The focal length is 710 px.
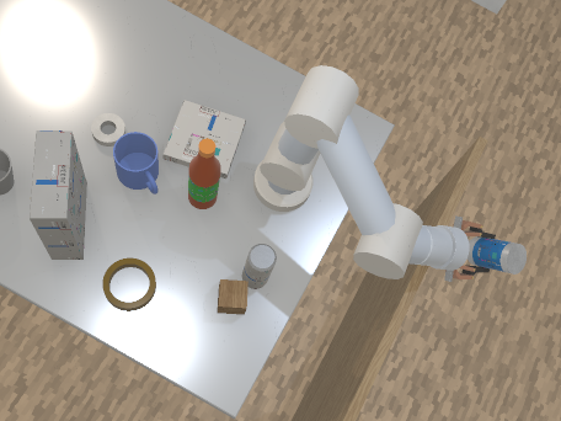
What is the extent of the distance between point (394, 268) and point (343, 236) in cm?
108.6

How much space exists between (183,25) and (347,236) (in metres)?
0.951

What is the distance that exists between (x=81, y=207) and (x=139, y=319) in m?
0.241

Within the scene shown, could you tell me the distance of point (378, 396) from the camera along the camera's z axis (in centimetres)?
211.0

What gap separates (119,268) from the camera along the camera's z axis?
137.5 centimetres

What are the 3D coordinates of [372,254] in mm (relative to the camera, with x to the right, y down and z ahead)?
(154, 73, 1180)

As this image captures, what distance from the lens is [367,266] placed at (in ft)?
4.055

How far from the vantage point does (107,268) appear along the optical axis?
1.380 meters

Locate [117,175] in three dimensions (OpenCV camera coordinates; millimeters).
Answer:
(-331, -71, 1442)

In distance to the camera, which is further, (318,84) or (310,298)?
(310,298)

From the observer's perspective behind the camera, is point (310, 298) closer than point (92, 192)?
No

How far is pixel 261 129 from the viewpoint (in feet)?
5.042

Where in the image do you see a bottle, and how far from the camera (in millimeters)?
[497, 255], 1329 millimeters

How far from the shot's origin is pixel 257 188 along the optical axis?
4.757 feet

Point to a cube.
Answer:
(233, 297)

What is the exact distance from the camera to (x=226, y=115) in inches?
59.49

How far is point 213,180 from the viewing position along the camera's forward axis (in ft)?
4.353

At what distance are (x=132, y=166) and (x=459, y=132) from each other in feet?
4.605
